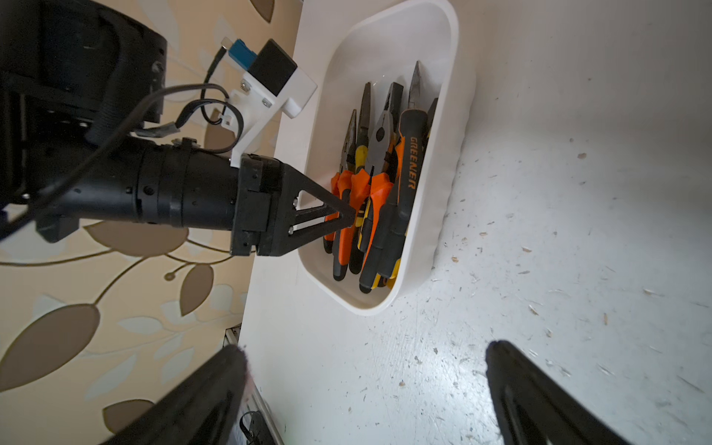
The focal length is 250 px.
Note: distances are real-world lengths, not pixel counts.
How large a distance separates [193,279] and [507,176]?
0.60 metres

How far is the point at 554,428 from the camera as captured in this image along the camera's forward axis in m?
0.06

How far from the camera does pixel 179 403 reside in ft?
0.22

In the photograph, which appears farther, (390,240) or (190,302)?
(190,302)

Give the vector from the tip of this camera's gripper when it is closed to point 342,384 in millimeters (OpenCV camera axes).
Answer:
(-24, 141, 212)

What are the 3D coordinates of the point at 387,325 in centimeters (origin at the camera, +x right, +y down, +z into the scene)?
(2.8, 10.7, 26.5)

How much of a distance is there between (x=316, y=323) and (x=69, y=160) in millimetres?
289

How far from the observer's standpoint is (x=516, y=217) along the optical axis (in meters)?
0.19

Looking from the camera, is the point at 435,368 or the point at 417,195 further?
the point at 435,368

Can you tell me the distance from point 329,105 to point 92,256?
1.540 feet

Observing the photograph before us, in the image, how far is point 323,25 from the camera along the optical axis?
392mm

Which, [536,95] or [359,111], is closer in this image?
[536,95]

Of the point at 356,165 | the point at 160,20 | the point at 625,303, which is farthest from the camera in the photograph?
the point at 160,20

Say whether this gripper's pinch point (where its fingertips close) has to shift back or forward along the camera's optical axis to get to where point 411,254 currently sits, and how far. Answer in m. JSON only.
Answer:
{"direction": "forward", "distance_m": 0.089}

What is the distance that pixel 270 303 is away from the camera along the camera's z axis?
46.0 cm

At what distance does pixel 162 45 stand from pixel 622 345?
0.34 metres

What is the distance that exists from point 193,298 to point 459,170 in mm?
590

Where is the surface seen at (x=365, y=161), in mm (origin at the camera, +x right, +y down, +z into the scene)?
(5, -57, 269)

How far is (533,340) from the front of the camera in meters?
0.17

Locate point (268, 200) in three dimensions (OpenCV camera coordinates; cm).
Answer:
(-6.8, -1.2, 18.3)

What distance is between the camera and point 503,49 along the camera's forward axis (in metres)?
0.20

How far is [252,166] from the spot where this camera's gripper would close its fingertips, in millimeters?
140

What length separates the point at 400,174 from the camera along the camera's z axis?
0.637ft

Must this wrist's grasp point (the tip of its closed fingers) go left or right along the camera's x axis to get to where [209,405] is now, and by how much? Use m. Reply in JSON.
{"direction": "left", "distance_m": 0.048}

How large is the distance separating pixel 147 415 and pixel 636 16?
287 millimetres

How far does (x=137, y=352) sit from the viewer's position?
49.9cm

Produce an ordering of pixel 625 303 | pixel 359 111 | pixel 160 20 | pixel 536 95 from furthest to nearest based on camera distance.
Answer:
pixel 160 20 > pixel 359 111 > pixel 536 95 > pixel 625 303
